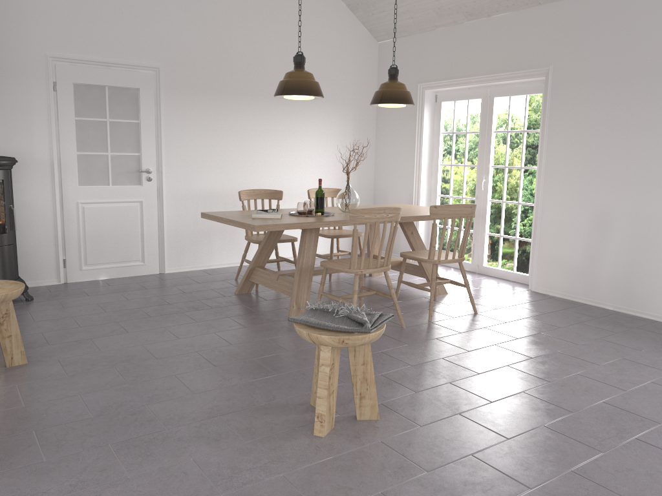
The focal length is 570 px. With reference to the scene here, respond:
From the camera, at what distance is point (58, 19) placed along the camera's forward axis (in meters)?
5.07

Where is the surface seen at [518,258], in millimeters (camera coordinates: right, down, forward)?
(1922, 110, 5888)

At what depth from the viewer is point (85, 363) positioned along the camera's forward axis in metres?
3.40

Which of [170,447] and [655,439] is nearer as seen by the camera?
[170,447]

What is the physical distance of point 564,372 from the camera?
11.2 ft

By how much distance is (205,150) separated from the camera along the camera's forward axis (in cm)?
603

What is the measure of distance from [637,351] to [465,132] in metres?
3.22

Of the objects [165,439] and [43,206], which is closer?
[165,439]

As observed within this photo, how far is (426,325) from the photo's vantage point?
4.30m

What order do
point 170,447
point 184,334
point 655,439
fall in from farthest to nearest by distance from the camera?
point 184,334 > point 655,439 > point 170,447

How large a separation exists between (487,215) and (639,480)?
13.5 feet

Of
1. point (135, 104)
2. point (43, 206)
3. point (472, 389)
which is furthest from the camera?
point (135, 104)

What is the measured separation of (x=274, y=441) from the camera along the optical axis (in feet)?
8.29

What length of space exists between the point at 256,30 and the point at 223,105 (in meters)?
0.90

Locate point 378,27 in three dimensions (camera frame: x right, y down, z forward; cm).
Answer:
(56, -262, 681)

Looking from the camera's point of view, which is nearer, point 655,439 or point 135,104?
point 655,439

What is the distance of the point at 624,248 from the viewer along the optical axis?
15.6 ft

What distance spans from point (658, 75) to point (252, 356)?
3728 mm

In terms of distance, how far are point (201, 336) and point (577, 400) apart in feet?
7.85

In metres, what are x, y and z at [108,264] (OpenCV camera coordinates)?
(-2.18, 0.16, 5.64)

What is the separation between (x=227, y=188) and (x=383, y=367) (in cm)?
342

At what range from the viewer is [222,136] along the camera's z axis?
611cm

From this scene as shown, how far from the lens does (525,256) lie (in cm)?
582
